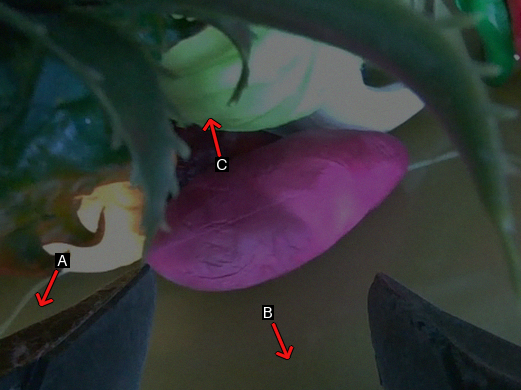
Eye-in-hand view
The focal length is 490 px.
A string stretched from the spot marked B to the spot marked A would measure 4.5 inches.
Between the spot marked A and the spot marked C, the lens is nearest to the spot marked C.
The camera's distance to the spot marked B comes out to 6.4 inches.
